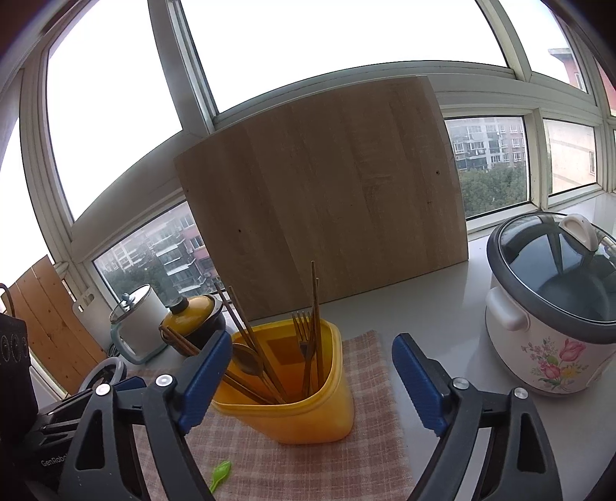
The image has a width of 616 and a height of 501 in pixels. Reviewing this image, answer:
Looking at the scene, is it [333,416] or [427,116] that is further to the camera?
[427,116]

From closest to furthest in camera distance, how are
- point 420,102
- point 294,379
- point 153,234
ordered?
point 294,379
point 420,102
point 153,234

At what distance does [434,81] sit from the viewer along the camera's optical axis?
12.95 inches

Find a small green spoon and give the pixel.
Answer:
(220,472)

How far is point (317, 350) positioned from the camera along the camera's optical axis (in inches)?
10.00

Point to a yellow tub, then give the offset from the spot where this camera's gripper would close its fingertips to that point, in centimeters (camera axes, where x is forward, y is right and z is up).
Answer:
(308, 409), offset (4.0, -0.3, -7.8)

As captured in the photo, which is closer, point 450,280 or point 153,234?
point 450,280

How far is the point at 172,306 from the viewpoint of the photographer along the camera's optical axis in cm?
46.4

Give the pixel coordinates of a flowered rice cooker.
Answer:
(551, 308)

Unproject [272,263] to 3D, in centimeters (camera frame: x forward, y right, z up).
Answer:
(48.5, -7.8, 1.0)

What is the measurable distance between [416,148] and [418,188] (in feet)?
0.264

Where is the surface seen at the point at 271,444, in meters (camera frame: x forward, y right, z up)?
(0.265, -0.055, -0.248)

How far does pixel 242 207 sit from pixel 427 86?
45.4 cm

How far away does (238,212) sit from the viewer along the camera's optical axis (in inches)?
17.54

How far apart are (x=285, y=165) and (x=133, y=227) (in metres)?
0.491

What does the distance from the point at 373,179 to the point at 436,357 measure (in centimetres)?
32.5

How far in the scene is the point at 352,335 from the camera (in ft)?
1.332

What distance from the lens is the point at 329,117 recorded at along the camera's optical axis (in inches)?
14.47

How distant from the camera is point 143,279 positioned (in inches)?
26.32

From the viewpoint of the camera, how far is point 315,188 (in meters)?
0.422
